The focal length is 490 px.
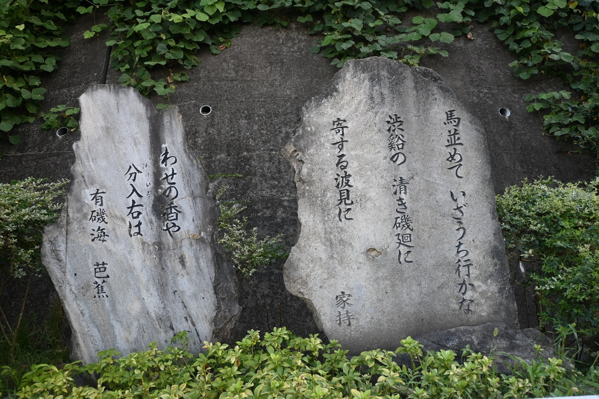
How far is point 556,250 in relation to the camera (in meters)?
3.35

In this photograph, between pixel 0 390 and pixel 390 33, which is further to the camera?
pixel 390 33

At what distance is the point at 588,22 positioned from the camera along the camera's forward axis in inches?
211

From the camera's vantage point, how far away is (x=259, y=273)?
4.68m

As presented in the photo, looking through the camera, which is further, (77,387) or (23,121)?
(23,121)

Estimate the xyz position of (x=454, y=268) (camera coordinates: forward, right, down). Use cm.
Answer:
(336, 106, 47)

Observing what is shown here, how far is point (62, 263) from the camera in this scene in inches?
134

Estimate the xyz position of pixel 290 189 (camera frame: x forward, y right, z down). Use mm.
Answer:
(4914, -87, -103)

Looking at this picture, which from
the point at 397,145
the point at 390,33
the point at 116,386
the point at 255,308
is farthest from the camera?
the point at 390,33

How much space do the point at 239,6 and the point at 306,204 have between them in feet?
10.1

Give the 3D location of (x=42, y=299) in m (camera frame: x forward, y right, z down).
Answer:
(4.68, -2.45, 0.95)

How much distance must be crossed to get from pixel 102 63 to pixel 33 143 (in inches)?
45.2

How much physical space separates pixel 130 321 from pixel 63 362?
39.6 inches

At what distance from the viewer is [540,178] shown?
4.17 m

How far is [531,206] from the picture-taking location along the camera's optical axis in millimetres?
3598

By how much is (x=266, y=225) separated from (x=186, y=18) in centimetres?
240

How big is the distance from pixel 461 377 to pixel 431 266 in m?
0.96

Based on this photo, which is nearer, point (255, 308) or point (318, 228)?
point (318, 228)

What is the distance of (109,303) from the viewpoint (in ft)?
11.1

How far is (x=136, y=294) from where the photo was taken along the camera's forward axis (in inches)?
133

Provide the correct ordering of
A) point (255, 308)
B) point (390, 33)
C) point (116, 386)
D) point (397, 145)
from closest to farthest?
1. point (116, 386)
2. point (397, 145)
3. point (255, 308)
4. point (390, 33)

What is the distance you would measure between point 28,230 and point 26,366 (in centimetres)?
106

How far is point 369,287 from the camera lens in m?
3.34
